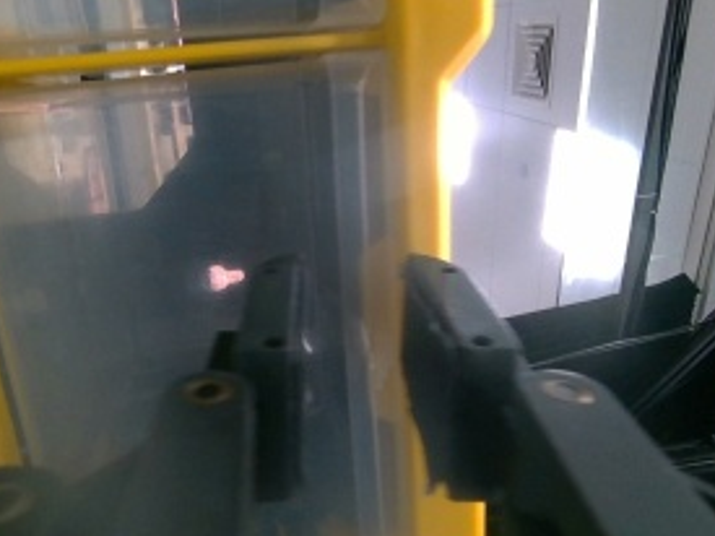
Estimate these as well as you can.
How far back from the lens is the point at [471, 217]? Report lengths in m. Roughly 3.145 metres
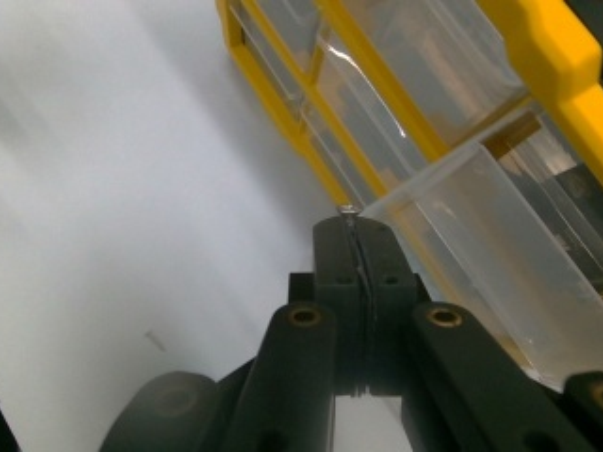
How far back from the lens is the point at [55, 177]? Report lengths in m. Roughly 0.418 metres
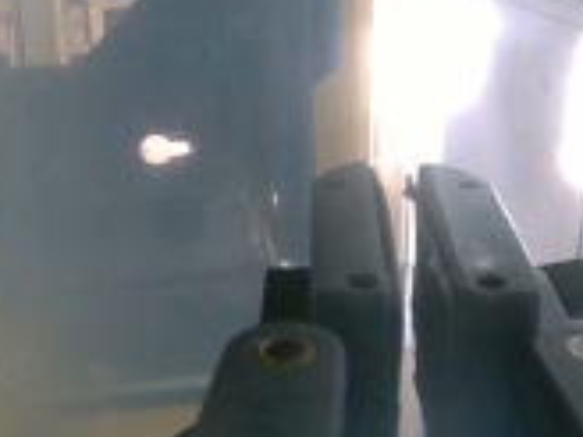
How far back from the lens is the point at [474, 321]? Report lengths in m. Roughly 0.076 metres
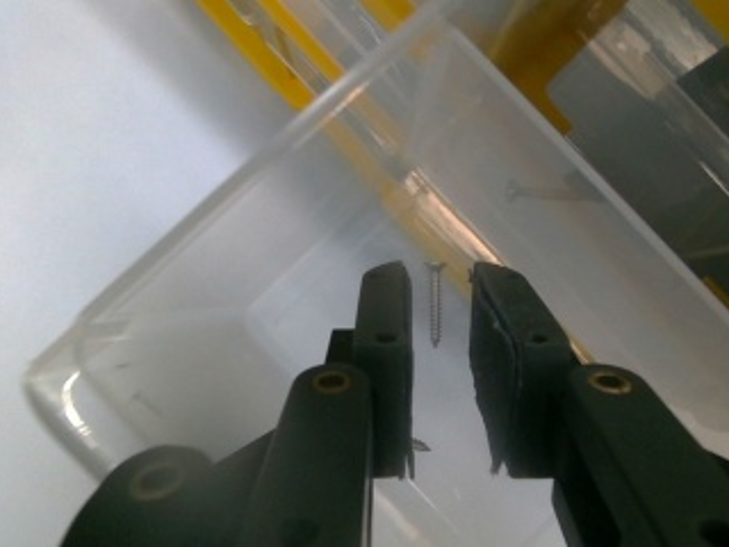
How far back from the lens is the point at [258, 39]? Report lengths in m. Roughly 0.341 metres
